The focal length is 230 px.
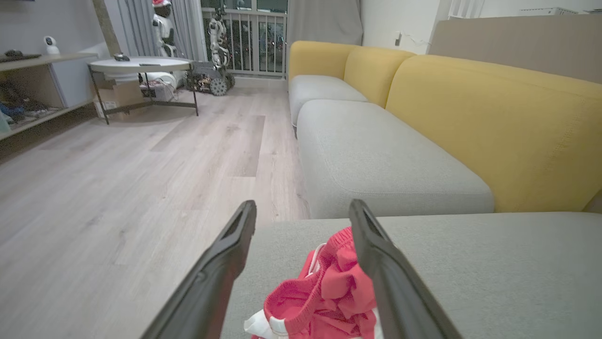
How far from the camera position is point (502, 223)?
58.5 cm

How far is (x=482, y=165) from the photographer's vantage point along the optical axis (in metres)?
0.832

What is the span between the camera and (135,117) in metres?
2.088

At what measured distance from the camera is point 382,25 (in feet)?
7.859

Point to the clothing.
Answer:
(324, 296)

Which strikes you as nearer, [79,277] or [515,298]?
[515,298]

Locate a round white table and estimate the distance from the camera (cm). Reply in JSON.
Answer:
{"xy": [141, 66], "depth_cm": 180.9}

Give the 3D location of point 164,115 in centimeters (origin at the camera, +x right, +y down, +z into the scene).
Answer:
(-127.1, -51.0, 218.9)

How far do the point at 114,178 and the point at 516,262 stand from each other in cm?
167.2

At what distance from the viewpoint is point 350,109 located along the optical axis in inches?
54.85

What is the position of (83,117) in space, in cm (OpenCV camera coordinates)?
(-193.2, -47.0, 204.4)

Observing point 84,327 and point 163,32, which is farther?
point 163,32

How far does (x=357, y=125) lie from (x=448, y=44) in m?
0.895

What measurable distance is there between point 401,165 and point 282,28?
129.52 inches

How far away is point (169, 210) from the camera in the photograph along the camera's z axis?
1.075 m

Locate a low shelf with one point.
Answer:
(28,94)

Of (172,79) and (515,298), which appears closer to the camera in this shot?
(515,298)

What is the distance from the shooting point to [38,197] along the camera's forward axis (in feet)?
3.576

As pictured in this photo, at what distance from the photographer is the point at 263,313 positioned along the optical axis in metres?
0.312

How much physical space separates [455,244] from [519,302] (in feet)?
0.465
